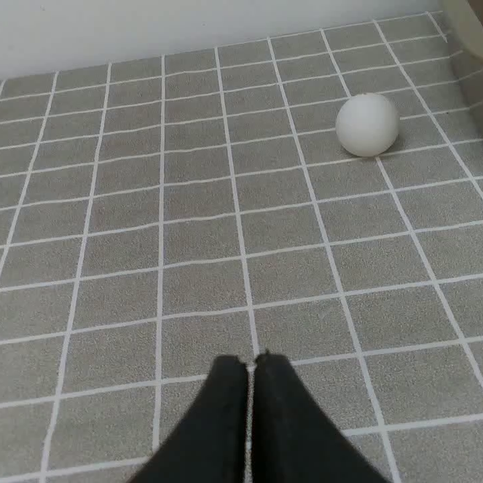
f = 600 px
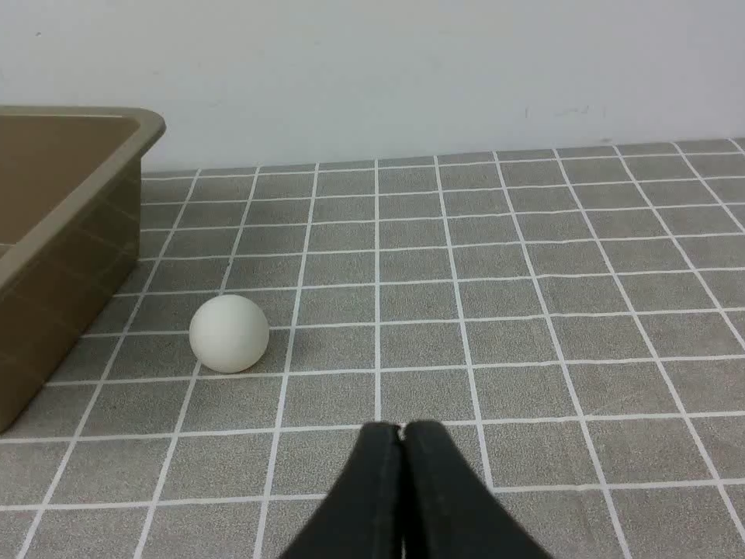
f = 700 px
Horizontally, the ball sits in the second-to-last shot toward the right.
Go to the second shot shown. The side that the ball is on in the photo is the left.
